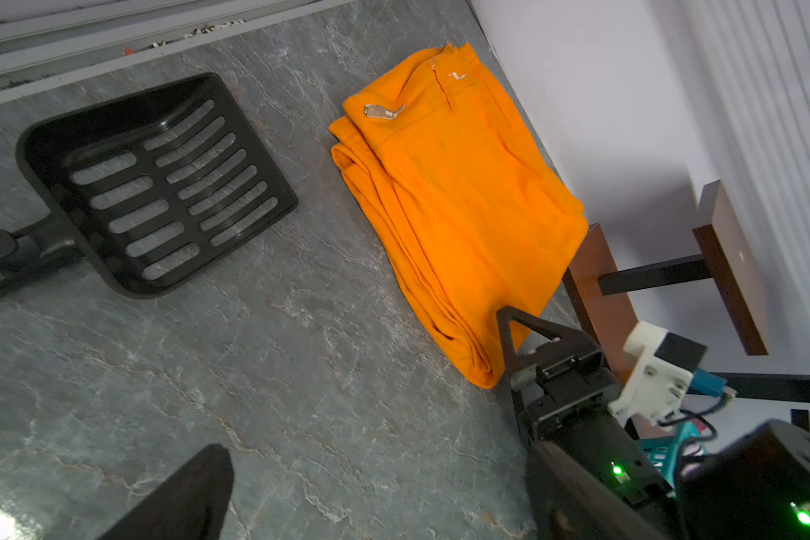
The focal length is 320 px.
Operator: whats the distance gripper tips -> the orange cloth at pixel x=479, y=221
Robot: 289 mm
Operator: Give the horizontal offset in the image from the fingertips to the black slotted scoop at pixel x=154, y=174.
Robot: 139 mm to the left
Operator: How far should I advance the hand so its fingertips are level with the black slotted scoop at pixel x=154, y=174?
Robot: 148 mm
